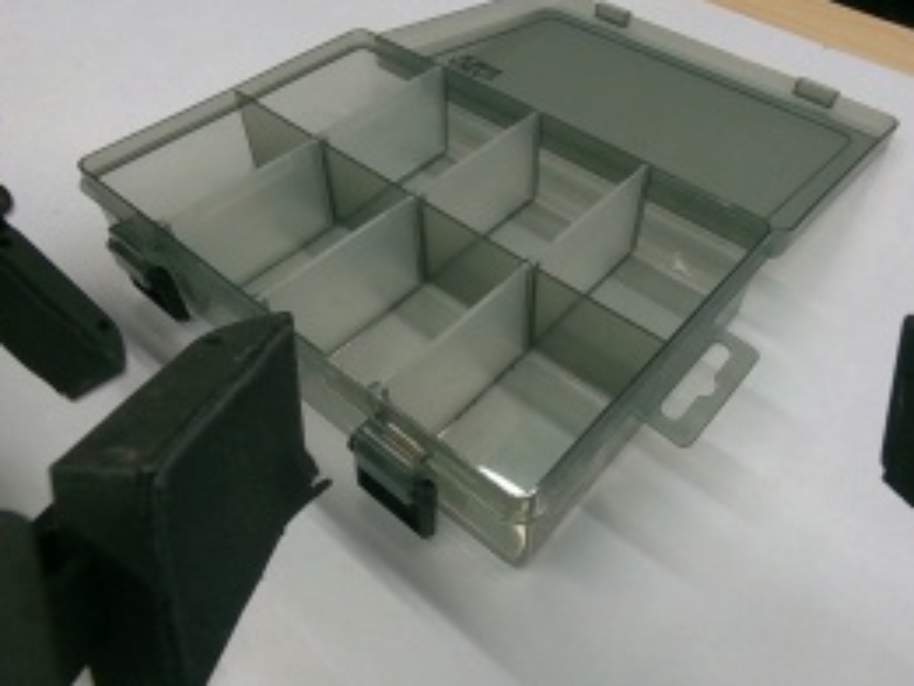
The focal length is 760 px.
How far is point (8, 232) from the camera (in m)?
0.167
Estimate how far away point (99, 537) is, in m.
0.063
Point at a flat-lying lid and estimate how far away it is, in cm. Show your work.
Position in the image: (754, 131)
Edge pixels: (479, 7), (844, 177)
Apparent size = sqrt((844 - 479)^2 + (177 - 7)^2) = 403 px
Physical size: about 20.2 cm
Distance from the camera = focal length * physical size / apparent size = 760 * 20.2 / 403 = 38.1 cm
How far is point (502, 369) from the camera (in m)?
0.247
